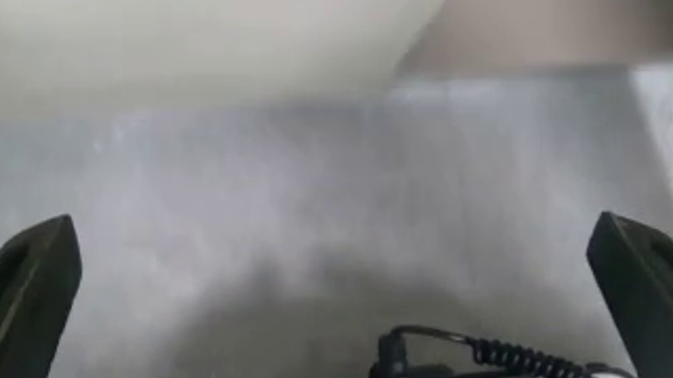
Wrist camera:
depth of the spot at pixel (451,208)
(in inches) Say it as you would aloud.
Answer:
Thirty-three inches
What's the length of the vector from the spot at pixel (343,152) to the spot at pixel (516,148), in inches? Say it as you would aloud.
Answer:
Eight inches
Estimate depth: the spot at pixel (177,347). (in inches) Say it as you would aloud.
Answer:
Twenty-nine inches
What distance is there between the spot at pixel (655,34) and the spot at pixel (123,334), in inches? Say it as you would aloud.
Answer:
Twenty-six inches
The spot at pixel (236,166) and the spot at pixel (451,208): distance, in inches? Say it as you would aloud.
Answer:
Ten inches
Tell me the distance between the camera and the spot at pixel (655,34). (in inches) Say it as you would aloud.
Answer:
Thirty inches
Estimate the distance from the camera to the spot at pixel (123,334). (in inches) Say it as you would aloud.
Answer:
Twenty-eight inches
